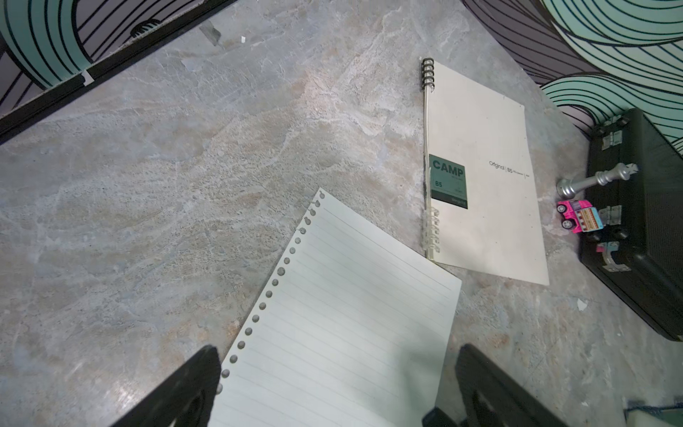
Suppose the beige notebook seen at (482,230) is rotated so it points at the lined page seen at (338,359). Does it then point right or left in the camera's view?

left

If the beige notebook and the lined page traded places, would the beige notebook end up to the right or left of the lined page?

left

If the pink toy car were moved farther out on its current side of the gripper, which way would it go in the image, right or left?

right

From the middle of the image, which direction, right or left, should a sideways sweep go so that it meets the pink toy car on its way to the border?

right

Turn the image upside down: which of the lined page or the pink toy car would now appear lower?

the pink toy car

